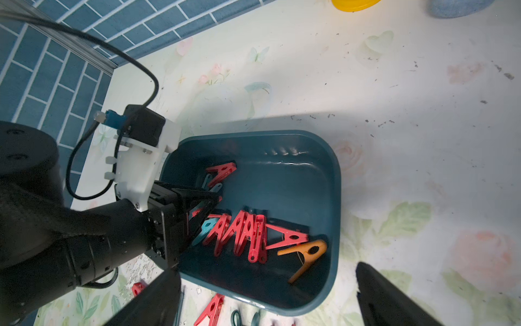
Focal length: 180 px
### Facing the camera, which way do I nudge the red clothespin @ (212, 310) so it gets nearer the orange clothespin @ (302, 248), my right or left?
left

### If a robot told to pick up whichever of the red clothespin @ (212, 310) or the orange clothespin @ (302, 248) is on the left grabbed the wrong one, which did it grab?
the orange clothespin

